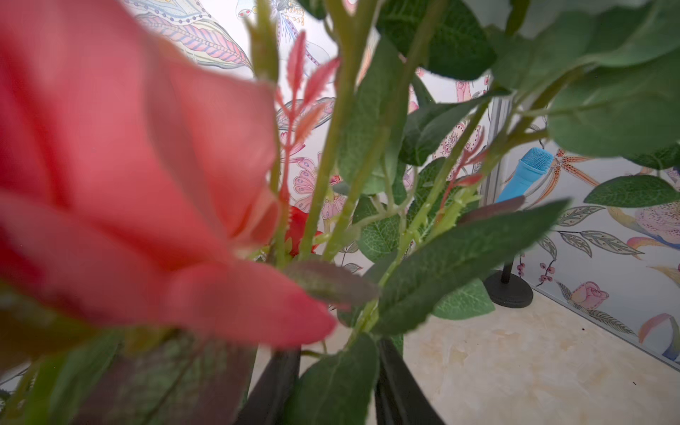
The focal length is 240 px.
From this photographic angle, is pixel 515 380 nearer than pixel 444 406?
No

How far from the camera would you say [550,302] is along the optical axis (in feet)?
1.74

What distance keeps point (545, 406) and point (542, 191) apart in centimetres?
43.1

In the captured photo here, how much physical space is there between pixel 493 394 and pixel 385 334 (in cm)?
44.8

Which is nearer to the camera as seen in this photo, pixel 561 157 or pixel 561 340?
pixel 561 340

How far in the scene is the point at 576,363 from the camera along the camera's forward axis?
413mm

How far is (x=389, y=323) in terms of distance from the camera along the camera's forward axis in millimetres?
80

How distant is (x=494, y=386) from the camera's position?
39.0 cm

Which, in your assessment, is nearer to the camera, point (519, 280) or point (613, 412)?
point (613, 412)

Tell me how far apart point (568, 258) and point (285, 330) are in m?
0.76

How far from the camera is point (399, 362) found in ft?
0.24

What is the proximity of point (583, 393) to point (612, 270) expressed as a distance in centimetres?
27.5

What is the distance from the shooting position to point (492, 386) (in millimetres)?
392

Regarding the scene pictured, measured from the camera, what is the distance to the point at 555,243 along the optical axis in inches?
22.90

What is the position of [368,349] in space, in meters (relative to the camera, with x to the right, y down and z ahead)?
(0.010, 0.042, 0.075)

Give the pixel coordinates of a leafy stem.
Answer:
(367, 316)

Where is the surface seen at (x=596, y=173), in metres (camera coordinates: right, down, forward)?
(0.536, -0.065, 0.489)

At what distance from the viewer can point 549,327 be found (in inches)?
18.76
